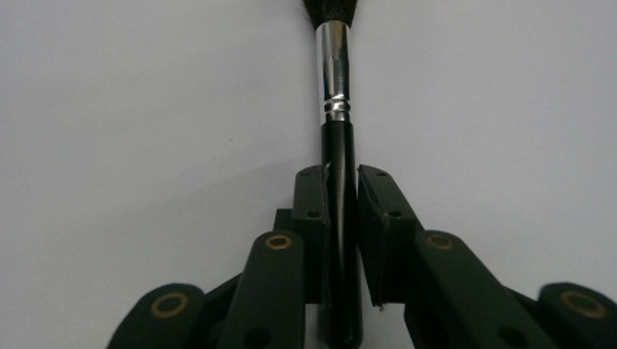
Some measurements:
Tell me if the spot at pixel [166, 274] is nearer to the camera than 20 centimetres. -> yes
Depth reading at the spot at pixel [74, 217] (centimeters)? Roughly is fine. -> 11 centimetres
How far does the spot at pixel [74, 217] sit from the spot at pixel [287, 253] (centimeters)? Roughly is fine. -> 9 centimetres
From the camera's point of view, is the spot at pixel [73, 245] more than 5 centimetres away? -> yes
How far does the camera sit from the spot at pixel [597, 87] (centimeters)? Roughly is fine. -> 14 centimetres
Estimate the camera's range to the spot at pixel [287, 253]. I need it in centimeters. Roughly is fine. -> 6 centimetres
